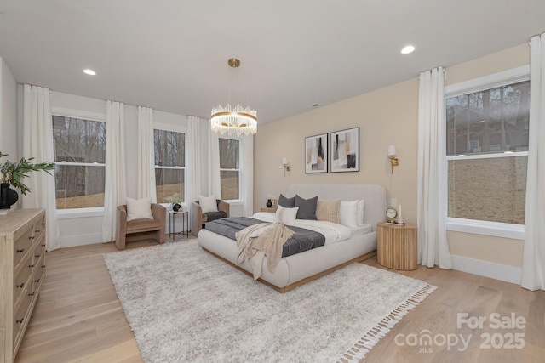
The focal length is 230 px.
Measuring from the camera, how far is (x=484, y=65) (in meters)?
3.09

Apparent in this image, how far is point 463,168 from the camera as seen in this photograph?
11.1 ft

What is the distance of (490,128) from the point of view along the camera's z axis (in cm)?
319

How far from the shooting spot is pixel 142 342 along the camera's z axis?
1795 millimetres

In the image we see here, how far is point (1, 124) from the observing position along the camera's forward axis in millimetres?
3152

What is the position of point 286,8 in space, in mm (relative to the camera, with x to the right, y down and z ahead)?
(134, -1656, 2209)

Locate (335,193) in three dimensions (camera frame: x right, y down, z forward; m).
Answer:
(1.25, 0.24, 4.58)

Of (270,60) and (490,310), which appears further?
(270,60)

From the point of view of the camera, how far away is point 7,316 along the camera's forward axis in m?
1.51

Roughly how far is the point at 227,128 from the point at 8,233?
2541 millimetres

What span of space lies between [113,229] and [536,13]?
6.92m

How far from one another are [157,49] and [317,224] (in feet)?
10.8

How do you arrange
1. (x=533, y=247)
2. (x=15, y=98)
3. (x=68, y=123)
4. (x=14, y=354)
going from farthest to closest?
(x=68, y=123)
(x=15, y=98)
(x=533, y=247)
(x=14, y=354)

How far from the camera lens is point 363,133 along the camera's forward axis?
4383 millimetres

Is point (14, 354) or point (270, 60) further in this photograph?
point (270, 60)

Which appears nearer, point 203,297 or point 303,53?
point 203,297

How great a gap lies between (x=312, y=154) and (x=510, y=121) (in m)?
3.12

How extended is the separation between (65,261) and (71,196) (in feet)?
5.22

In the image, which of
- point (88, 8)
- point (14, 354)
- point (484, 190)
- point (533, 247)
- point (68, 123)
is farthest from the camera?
point (68, 123)

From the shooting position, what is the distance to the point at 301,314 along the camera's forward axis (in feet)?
7.07

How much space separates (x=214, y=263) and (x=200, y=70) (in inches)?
113

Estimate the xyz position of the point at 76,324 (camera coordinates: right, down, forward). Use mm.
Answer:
(-1740, 1268, 2055)

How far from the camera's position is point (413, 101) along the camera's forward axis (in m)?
3.71
